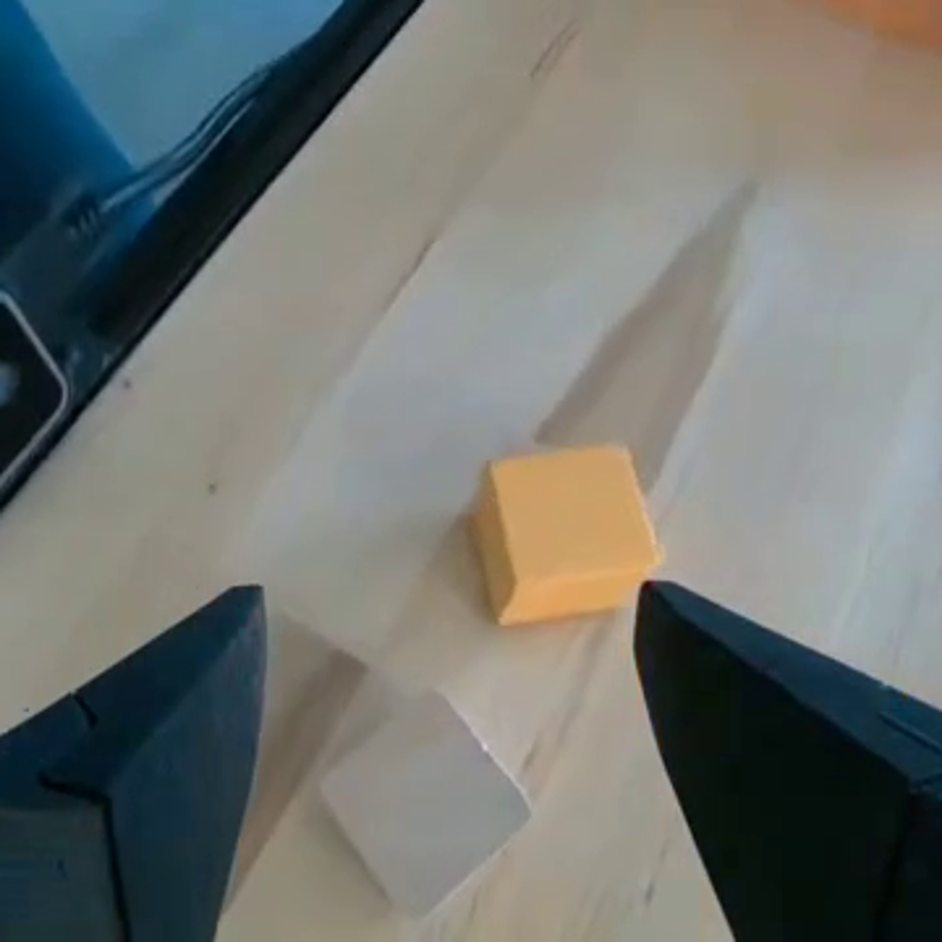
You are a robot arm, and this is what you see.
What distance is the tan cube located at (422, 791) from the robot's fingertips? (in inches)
2.2

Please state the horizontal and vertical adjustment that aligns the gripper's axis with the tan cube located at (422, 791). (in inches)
0.1 to the left / 2.0 down

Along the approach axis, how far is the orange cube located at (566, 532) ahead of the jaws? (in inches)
2.5

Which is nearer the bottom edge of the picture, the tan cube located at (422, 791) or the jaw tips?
the tan cube located at (422, 791)

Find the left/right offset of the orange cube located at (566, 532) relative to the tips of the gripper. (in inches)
1.1 to the right

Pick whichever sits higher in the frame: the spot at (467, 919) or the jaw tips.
the jaw tips

